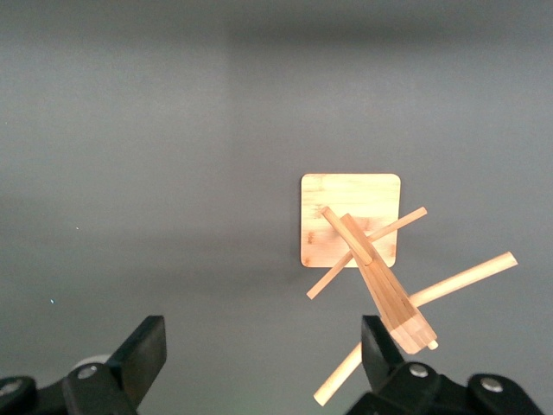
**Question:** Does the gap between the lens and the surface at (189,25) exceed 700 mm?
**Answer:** no

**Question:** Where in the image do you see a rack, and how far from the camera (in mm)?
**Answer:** (367,260), 345 mm

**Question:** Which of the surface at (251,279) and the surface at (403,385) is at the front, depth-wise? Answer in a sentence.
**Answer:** Between the surface at (251,279) and the surface at (403,385), the one that comes first in depth is the surface at (403,385).

